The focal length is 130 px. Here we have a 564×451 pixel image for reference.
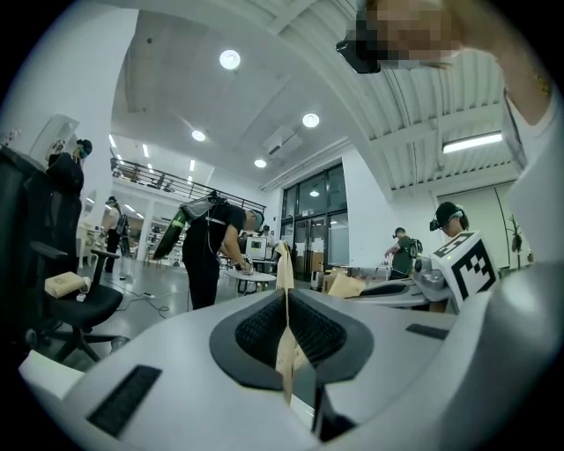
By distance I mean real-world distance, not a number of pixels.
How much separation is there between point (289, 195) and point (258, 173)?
2097mm

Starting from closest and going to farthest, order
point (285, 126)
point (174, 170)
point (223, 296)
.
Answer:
point (223, 296), point (285, 126), point (174, 170)

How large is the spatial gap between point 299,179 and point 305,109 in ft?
9.18

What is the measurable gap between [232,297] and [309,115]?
505.7cm

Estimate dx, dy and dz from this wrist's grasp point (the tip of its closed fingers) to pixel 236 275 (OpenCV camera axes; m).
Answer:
(-0.411, 0.392, 0.963)

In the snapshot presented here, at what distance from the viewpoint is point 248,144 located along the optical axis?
17.096 feet

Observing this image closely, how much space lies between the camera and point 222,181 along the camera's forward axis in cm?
618.1

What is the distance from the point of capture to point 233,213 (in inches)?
43.35

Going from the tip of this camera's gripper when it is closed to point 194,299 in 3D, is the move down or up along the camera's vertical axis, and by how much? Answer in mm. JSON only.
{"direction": "down", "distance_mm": 563}

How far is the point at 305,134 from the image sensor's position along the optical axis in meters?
4.38

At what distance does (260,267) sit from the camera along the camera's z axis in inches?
107.21

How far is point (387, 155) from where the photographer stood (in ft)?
5.94

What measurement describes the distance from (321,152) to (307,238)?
3.24m

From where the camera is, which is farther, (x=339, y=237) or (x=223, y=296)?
(x=339, y=237)

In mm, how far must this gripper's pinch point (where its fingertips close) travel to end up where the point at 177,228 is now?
1081

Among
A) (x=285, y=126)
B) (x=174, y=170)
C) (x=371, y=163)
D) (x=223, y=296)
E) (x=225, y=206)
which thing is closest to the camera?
(x=225, y=206)

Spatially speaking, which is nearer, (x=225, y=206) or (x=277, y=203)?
(x=225, y=206)

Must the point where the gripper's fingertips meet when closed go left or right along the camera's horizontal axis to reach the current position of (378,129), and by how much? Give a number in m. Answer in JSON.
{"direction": "right", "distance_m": 1.321}

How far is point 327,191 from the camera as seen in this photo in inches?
187.14

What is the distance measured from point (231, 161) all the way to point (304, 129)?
380.8 centimetres

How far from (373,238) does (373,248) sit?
0.891 ft

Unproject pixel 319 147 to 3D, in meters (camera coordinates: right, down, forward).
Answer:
(1.380, -2.926, 4.586)

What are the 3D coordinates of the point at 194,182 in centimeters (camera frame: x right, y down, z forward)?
(-397.2, -184.3, 516.2)

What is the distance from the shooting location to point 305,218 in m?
5.23

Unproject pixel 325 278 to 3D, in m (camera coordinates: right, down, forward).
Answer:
(1.057, 1.376, 3.104)

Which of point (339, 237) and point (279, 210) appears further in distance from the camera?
point (279, 210)

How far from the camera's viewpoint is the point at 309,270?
4.55 metres
